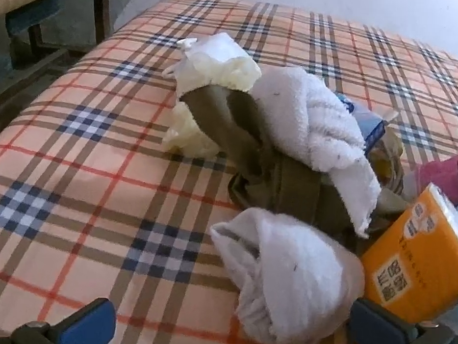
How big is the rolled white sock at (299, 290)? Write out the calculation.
Real span ≈ 6.4 cm
Opposite edges: (273, 213), (317, 342)
Span in pixels = √((317 − 273)² + (342 − 213)²) = 136 px
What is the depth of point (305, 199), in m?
0.190
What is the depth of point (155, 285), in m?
0.192
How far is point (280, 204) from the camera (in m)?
0.195
